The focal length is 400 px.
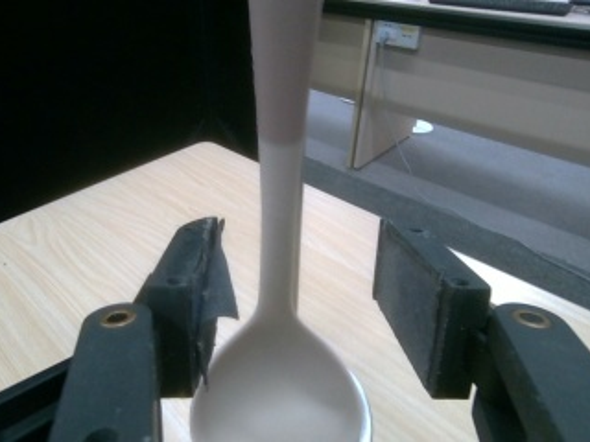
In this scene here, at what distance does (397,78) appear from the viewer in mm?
1800

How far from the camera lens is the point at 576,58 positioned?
141.2 cm

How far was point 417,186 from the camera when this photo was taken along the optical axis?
6.750 feet

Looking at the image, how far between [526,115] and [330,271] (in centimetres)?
144.6

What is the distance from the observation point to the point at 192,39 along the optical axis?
132.9 centimetres

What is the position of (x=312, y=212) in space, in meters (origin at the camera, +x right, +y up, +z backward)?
(0.024, 0.012, -0.578)

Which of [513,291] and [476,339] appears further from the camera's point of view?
[513,291]

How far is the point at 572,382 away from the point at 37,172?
1.243 meters

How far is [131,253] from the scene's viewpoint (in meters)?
0.485

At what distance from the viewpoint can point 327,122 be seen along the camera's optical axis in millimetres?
2402

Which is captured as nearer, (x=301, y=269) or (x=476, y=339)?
(x=476, y=339)

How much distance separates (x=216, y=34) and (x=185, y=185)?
100.1 cm

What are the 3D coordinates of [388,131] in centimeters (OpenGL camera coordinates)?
(50.2, 48.7, -223.0)

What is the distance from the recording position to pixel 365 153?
2145 mm

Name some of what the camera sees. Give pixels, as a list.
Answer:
- spoon [283, 277]

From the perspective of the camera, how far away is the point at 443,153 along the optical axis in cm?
234.5

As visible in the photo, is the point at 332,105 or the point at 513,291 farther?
the point at 332,105

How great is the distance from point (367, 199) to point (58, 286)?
1635mm
